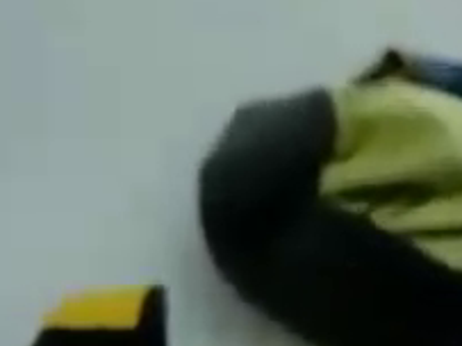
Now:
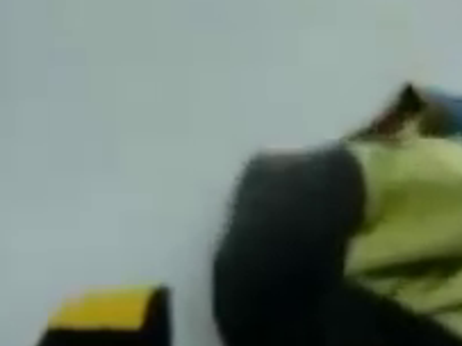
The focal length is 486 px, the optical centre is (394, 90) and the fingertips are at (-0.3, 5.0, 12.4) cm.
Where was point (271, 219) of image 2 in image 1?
[254, 140]
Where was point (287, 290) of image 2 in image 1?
[267, 208]
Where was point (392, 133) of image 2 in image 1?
[369, 82]
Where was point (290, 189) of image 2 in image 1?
[271, 123]
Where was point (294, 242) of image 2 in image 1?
[274, 165]
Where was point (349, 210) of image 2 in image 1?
[322, 138]
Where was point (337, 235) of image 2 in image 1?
[313, 161]
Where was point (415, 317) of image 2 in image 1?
[385, 237]
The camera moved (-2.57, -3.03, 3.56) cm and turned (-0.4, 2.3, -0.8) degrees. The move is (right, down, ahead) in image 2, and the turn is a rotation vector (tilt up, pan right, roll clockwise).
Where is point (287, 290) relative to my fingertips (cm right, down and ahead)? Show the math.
Match in image 1: (267, 208)
Lens distortion: too large to triangulate
Estimated depth ~ 16.6 cm
Right of the camera ~ -3.9 cm
Down from the camera ~ 7.4 cm
Offset = (right, down, depth) - fingertips = (-3.9, 7.4, 16.6) - (-0.3, 5.0, 12.4) = (-3.6, 2.4, 4.2) cm
If I closed now, would that point be between the fingertips? no
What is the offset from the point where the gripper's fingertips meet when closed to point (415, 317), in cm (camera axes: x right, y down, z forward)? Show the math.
Match in image 1: (385, 237)
Lens distortion: too large to triangulate
Estimated depth ~ 19.2 cm
Right of the camera ~ 0.9 cm
Down from the camera ~ 9.7 cm
Offset = (right, down, depth) - fingertips = (0.9, 9.7, 19.2) - (-0.3, 5.0, 12.4) = (1.2, 4.7, 6.8) cm
If I closed now, would that point be between the fingertips? no
